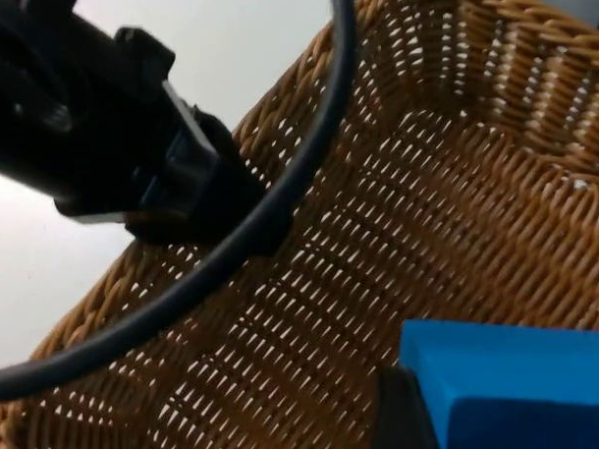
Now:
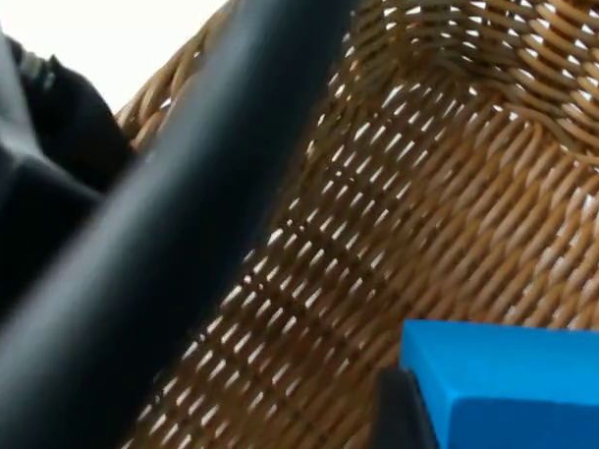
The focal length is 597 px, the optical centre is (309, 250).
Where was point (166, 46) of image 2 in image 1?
[248, 98]
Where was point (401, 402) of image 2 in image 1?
on the gripper
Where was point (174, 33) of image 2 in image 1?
[254, 87]
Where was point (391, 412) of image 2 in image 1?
on the gripper
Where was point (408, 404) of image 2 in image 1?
on the gripper
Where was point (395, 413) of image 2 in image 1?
on the gripper
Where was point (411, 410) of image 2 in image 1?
on the gripper
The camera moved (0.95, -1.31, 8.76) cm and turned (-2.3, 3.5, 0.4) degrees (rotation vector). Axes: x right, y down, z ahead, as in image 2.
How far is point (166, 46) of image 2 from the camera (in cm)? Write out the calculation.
Match in image 1: (248, 98)
Lens distortion: small
Corrected for the turn = (248, 98) rotated by (2.3, -3.5, -0.4) degrees = (209, 71)
Parallax in x = 209 - 166 = 43 px
Pixels from centre = 209 - 309 = -100 px
Depth = (focal length * move right - pixels from centre * move ahead) / parallax = (597 * 0.95 - (-100) * 8.76) / 43 = (567.15 - (-876)) / 43 = 1443.15 / 43 = 33.6 cm
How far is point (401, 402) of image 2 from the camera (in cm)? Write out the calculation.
Match in image 1: it moves with the camera, so can't triangulate
Depth: about 10.0 cm
